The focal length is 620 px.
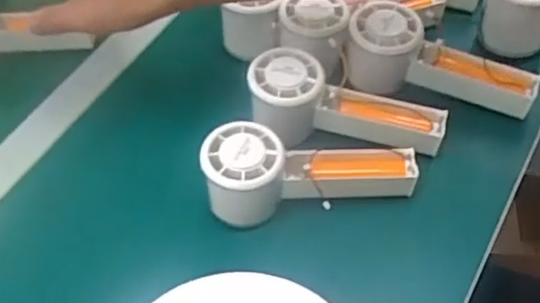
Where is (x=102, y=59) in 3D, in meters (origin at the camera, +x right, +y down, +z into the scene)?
(-0.151, -0.083, 0.558)

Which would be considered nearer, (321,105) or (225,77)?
(321,105)

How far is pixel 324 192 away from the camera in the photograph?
17.34 inches

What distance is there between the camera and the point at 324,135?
0.49 m

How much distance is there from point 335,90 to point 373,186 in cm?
8.4

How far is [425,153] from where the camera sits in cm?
47.4

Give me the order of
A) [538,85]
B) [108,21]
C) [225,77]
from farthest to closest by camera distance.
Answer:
[225,77] → [538,85] → [108,21]

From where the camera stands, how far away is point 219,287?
16.13 inches

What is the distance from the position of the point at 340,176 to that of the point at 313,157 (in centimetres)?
2.8

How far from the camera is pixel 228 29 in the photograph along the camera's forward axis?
0.53 m

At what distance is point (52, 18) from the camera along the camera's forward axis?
1.428 ft

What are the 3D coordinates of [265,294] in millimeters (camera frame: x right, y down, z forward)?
(-3, 94, 403)

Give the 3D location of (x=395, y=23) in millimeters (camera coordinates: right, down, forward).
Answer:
(98, -101, 489)

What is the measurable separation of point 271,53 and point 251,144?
87mm

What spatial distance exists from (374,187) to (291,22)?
0.15 m

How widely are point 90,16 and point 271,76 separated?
0.446ft

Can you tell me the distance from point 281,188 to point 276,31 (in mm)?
159

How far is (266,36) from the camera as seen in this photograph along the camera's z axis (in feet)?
1.77

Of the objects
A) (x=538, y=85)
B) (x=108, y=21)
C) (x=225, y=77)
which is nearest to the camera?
(x=108, y=21)

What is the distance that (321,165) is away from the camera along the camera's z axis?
1.492 feet

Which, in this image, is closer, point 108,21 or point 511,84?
point 108,21

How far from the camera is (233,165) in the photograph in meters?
0.42

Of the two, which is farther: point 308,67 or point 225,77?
point 225,77
